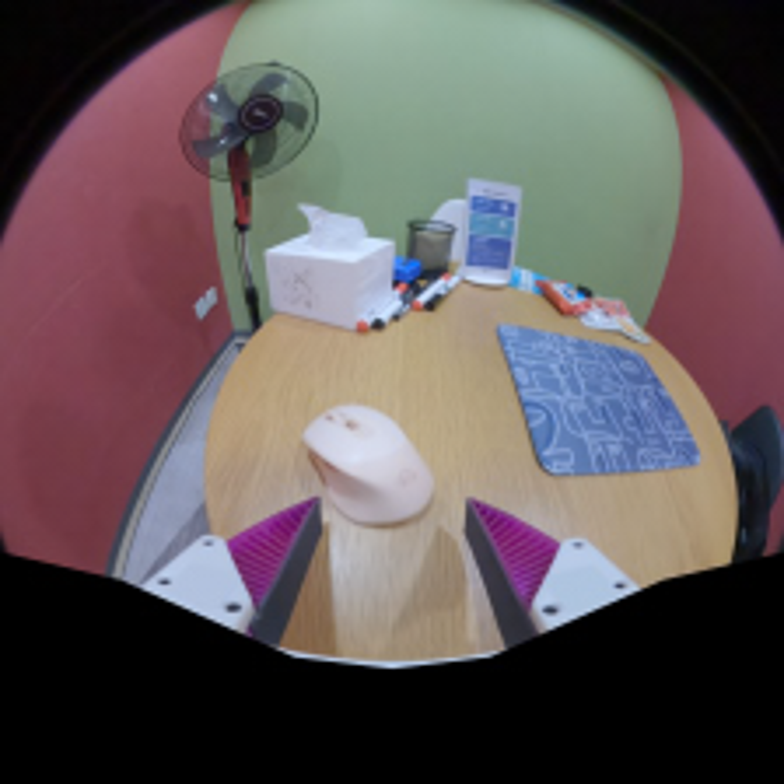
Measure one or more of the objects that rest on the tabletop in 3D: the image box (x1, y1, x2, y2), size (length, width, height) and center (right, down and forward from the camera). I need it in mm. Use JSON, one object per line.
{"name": "pink computer mouse", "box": [304, 406, 434, 525], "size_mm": [97, 61, 44], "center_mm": [-20, 53, 214]}

